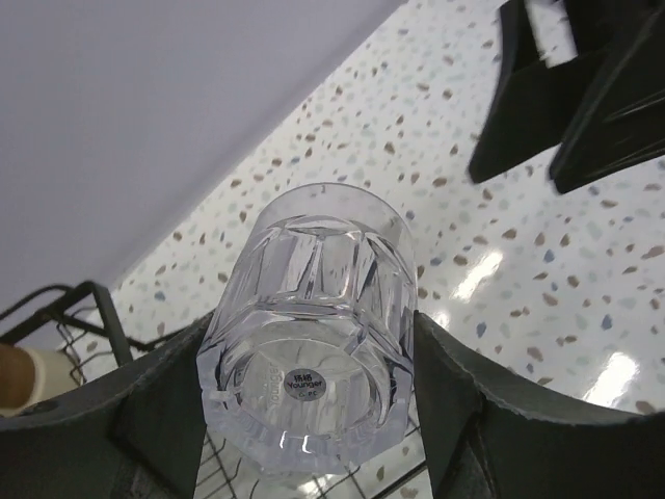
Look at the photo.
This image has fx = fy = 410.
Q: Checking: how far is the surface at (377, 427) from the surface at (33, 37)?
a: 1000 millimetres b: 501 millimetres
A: b
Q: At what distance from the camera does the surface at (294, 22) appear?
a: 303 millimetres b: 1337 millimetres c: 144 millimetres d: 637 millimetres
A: d
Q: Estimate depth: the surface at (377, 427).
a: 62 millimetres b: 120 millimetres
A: b
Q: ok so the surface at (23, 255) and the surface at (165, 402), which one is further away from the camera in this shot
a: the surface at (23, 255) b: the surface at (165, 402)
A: a
